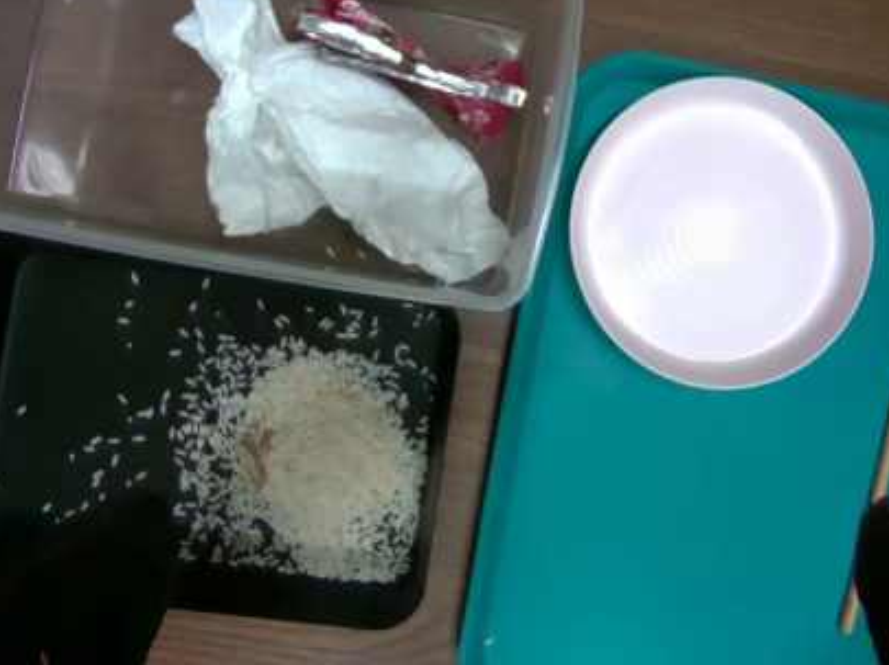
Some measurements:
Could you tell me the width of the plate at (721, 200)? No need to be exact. 186 millimetres.
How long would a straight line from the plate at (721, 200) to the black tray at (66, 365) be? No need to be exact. 400 millimetres.
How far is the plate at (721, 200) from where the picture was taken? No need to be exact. 444 millimetres.
